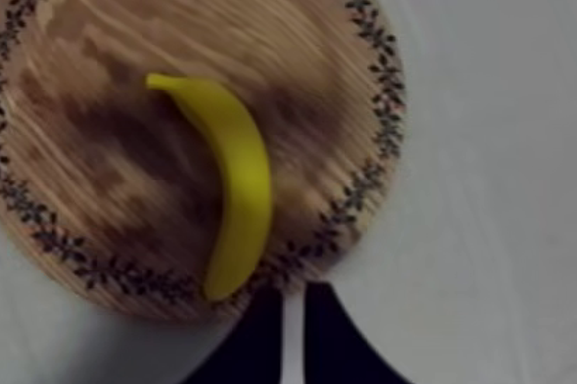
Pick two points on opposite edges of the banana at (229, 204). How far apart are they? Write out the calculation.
Actual size ≈ 12.4 cm
Opposite edges: (196, 79), (249, 275)
Size in the image = √((249 - 196)² + (275 - 79)²) = 203 px
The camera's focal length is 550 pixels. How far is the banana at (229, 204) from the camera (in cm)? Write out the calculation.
Distance from the camera = focal length · actual size / size in the image = 550 · 12.4 / 203 = 33.6 cm
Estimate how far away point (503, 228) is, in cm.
40.6
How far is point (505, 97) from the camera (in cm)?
41.7
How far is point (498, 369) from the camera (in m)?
0.394
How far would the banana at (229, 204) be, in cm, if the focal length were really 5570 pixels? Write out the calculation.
Distance from the camera = focal length · actual size / size in the image = 5570 · 12.4 / 203 = 340.2 cm
